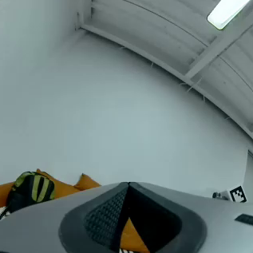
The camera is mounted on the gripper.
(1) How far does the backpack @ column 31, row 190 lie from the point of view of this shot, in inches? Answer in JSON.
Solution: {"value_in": 27.0}
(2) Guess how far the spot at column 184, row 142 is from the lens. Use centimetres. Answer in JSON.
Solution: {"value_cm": 166.2}
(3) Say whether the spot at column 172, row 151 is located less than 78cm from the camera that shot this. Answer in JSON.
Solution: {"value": false}
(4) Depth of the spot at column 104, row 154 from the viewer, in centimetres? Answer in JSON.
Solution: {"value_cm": 142.2}
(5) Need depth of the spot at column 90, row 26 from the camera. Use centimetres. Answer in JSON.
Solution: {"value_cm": 158.3}
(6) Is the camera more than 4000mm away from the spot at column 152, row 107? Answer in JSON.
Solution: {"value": false}
